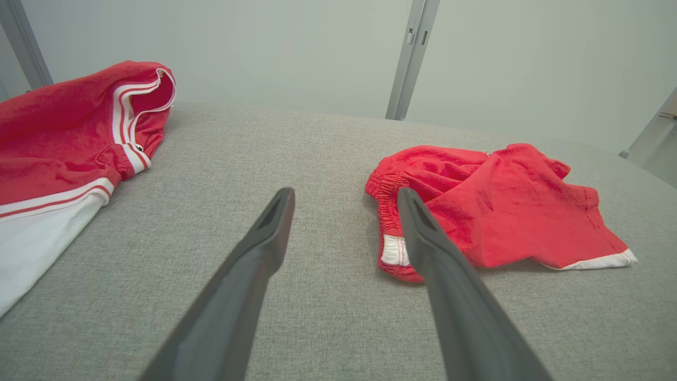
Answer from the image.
Pick the farther one: the striped garment located at 63,154 or the surface at 440,112.
1) the striped garment located at 63,154 2) the surface at 440,112
2)
the surface at 444,200 further than 30 centimetres from cam
1) Yes 2) No
2)
Distance from camera: which is greater, the surface at 222,289 or the surface at 603,236?
1) the surface at 222,289 2) the surface at 603,236
2)
What's the depth of the surface at 108,149 in this frame?
1) 50 centimetres 2) 11 centimetres 3) 107 centimetres 4) 24 centimetres
4)
